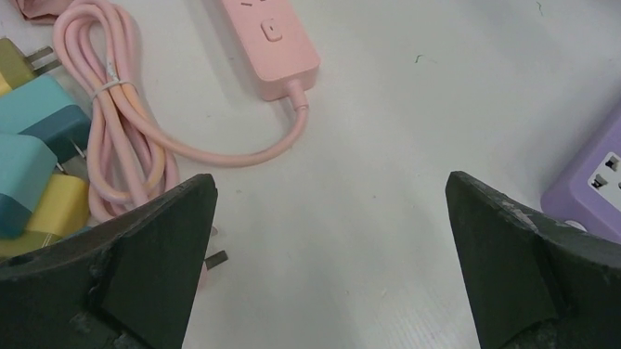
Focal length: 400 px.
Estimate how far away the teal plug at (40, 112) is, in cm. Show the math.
Physical span ~ 5.1 cm
Edge pixels: (7, 94), (88, 137)
Apparent span = sqrt((88 - 7)**2 + (137 - 94)**2) = 92 px
Depth = focal length * physical span / apparent span = 400 * 5.1 / 92 = 22.2 cm
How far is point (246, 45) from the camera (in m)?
0.263
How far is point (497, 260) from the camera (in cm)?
10.4
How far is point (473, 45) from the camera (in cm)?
32.3
